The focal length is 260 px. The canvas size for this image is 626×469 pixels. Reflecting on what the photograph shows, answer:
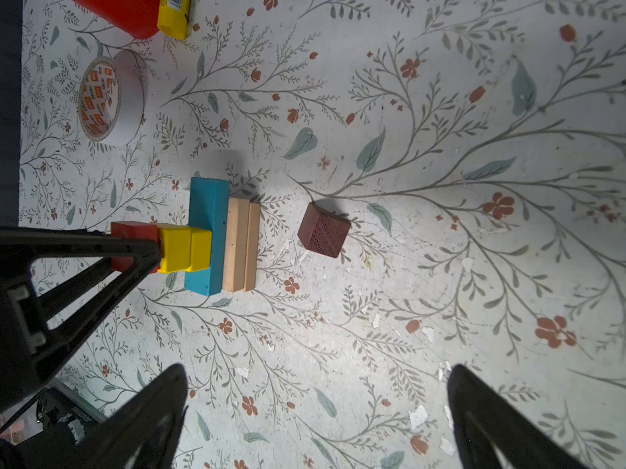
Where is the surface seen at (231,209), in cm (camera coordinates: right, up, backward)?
(-6.8, 2.0, -22.1)

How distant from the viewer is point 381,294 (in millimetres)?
198

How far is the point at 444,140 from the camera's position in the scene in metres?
0.175

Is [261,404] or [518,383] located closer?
[518,383]

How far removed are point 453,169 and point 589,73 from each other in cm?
8.0

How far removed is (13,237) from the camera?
0.351 feet

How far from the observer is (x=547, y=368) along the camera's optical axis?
0.156 m

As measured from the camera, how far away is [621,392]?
0.143 metres

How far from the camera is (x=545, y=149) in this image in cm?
15.2

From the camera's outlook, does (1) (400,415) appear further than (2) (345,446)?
No

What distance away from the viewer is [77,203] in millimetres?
383

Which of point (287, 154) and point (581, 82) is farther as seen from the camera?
point (287, 154)

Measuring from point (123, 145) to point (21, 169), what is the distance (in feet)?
0.973

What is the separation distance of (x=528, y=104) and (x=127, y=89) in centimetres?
37.2

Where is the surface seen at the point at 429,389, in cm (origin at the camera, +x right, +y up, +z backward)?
(8.2, -10.2, -18.6)

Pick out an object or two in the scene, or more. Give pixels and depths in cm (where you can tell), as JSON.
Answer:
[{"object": "tape roll", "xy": [109, 102]}, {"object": "yellow cube", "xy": [185, 247], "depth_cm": 19.1}, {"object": "yellow marker", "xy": [173, 16], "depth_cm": 25.7}]

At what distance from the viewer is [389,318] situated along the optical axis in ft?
0.645

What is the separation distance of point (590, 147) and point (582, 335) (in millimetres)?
100
